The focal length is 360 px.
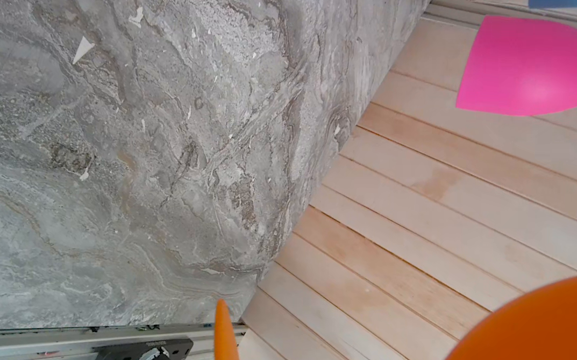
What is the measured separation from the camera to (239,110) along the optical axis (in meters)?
0.417

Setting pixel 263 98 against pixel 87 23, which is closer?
pixel 87 23

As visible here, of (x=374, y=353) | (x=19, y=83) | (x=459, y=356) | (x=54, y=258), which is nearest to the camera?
(x=459, y=356)

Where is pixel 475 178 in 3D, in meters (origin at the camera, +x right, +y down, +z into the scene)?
(0.325, 0.000, 0.742)

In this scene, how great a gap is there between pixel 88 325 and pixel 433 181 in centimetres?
64.6

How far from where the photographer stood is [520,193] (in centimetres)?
71.7

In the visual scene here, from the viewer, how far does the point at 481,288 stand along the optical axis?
69.3cm

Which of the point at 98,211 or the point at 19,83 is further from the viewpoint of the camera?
the point at 98,211

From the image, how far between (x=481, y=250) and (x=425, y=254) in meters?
0.086

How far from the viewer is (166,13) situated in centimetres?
28.0

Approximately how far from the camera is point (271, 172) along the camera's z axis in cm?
54.5

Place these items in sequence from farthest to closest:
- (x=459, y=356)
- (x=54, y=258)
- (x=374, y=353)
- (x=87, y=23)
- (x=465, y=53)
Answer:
(x=465, y=53)
(x=374, y=353)
(x=54, y=258)
(x=87, y=23)
(x=459, y=356)

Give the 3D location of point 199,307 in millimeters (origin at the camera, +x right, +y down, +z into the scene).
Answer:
(-142, 187, 542)

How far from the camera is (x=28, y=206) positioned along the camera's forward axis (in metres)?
0.239

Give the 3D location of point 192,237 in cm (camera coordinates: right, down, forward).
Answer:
(-12.5, 7.0, 44.3)

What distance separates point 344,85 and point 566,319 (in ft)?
1.794

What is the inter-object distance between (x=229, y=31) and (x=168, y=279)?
283mm

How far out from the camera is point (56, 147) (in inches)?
9.53

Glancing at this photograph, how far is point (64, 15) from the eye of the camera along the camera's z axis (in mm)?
213

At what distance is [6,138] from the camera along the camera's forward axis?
8.22 inches

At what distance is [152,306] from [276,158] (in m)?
0.260

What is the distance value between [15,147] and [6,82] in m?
0.042

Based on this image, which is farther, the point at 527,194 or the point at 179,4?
the point at 527,194
